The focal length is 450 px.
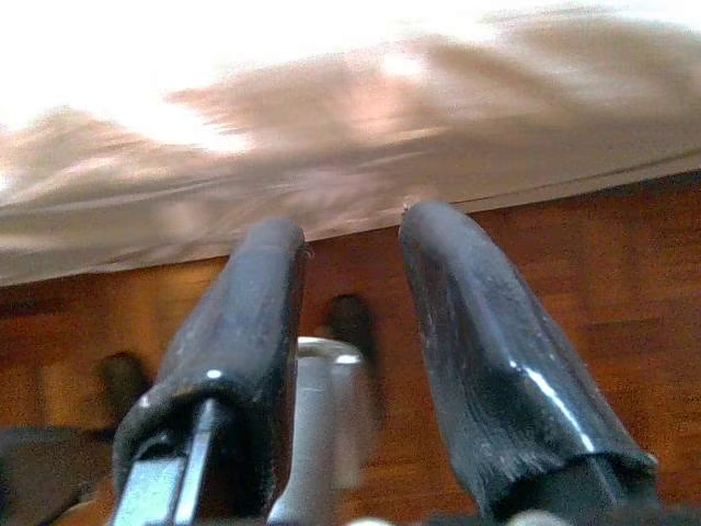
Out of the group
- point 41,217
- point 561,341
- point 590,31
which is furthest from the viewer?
point 41,217

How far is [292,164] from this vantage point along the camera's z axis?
289mm

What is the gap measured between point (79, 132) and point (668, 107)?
0.368m

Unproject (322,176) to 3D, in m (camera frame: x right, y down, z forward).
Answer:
(-0.016, -0.059, 0.315)

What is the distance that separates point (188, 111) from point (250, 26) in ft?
0.198

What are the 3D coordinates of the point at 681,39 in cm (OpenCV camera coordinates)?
(18.7, -12.1, 23.9)

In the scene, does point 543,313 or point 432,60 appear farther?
point 432,60

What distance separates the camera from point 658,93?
0.864ft

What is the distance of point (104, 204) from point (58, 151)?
43 mm

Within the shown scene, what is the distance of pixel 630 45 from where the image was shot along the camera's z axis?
24.1 centimetres

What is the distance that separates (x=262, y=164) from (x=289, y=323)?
9.27 inches

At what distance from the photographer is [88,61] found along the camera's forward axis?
255mm

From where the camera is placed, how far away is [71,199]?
0.293 m

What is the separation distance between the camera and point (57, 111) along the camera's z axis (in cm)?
26.2

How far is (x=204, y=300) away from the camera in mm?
65

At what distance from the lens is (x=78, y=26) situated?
0.253 metres

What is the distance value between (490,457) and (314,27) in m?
0.242

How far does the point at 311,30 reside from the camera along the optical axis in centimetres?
24.2

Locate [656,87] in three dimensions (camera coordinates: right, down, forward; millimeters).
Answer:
(188, -103, 259)

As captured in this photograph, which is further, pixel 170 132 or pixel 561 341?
pixel 170 132

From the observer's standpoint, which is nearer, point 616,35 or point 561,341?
point 561,341

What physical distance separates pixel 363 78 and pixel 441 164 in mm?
93

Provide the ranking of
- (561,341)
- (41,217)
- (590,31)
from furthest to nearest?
(41,217) → (590,31) → (561,341)
